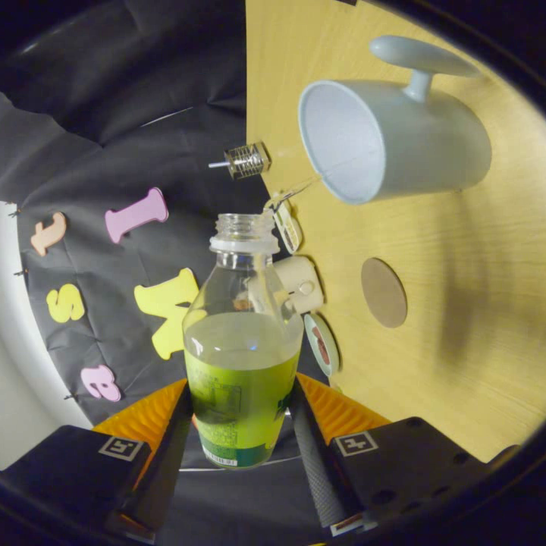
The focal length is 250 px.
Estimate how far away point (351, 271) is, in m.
0.347
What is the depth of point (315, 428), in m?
0.080
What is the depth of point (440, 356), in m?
0.156
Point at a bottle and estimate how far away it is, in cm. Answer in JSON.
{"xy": [243, 323], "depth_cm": 10.5}
